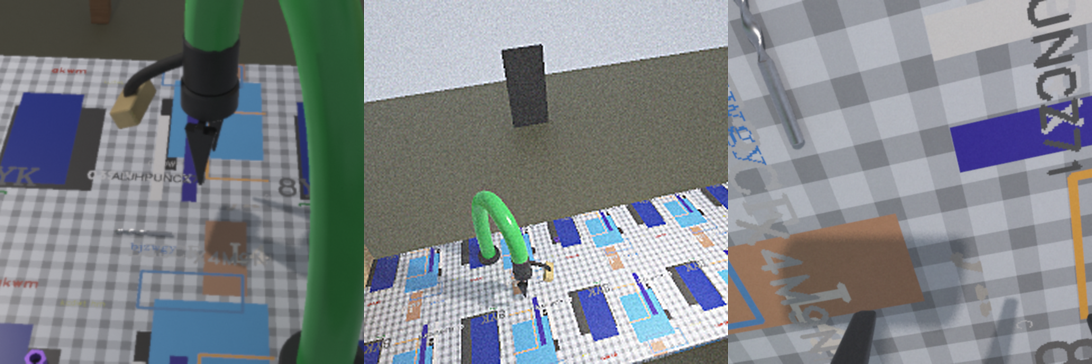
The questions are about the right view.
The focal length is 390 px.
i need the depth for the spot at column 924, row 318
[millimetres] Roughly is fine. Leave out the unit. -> 185
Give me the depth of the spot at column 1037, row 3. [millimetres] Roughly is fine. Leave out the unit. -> 120
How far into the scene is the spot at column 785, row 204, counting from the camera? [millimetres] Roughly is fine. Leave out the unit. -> 160
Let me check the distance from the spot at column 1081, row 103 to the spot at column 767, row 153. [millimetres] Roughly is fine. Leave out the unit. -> 117
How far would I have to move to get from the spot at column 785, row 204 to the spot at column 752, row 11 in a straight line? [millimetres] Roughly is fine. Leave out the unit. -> 72
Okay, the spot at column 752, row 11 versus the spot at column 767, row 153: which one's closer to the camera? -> spot at column 752, row 11
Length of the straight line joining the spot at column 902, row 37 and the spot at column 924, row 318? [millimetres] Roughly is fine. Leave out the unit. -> 127
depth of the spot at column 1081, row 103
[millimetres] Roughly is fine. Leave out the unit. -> 133
